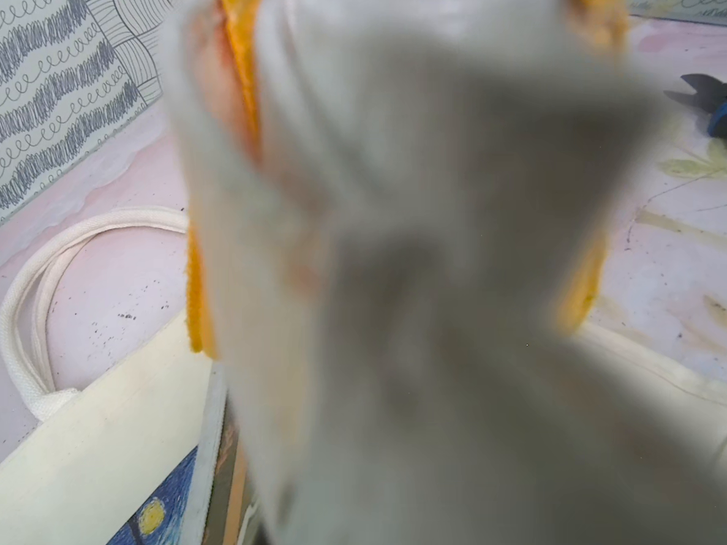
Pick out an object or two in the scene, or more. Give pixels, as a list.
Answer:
- blurred cloth (401,195)

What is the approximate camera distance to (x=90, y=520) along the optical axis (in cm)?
24.4

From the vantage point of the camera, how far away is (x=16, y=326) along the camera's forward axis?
31.5cm

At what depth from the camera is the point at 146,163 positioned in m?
0.45

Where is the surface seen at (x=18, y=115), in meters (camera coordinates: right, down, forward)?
(-0.407, -0.172, 0.425)

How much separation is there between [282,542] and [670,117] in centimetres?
41.3

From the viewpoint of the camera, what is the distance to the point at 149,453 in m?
0.26

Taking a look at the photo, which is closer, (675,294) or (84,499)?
(84,499)

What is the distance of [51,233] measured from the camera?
406 millimetres

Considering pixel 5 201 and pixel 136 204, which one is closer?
pixel 136 204

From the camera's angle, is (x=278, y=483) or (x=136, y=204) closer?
(x=278, y=483)

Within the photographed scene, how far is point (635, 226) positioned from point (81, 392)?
1.328 ft

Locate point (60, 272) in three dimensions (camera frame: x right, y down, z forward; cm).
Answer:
(-29.5, 0.0, 36.9)

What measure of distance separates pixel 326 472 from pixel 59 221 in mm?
486

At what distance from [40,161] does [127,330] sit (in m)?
0.31

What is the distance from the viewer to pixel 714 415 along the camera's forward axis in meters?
0.22

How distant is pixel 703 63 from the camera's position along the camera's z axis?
38.5 cm

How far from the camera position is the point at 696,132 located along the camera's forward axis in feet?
1.14
